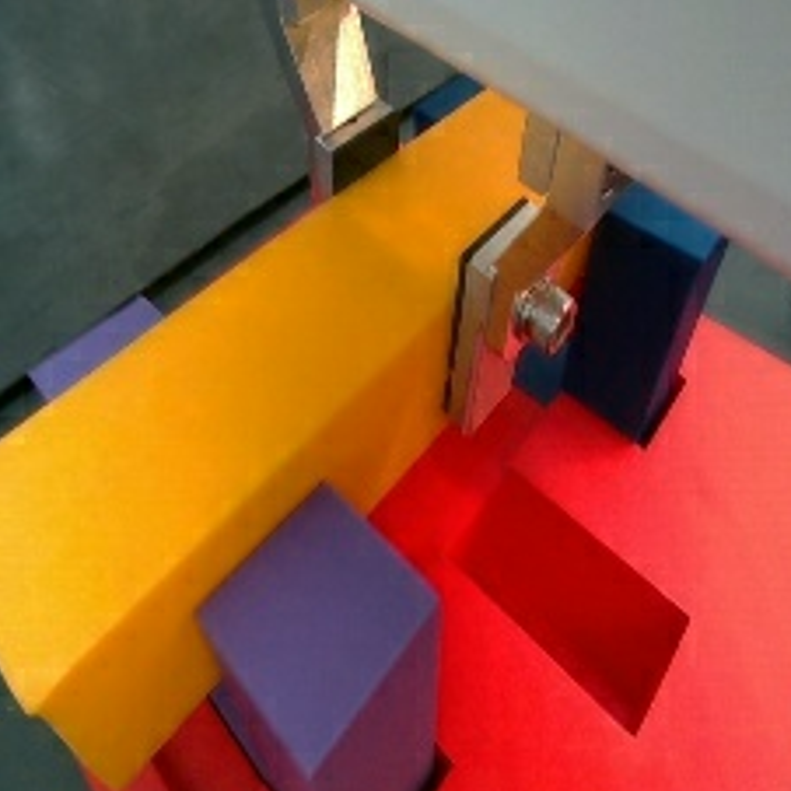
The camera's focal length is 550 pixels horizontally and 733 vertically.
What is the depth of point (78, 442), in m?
0.094
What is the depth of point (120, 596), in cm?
8.0
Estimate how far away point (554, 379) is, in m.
0.205
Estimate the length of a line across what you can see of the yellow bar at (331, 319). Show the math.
True size ~ 14.5 cm
Opposite edges: (1, 671), (519, 120)
Size in the image = sqrt((519 - 1)**2 + (671 - 120)**2) = 756 px
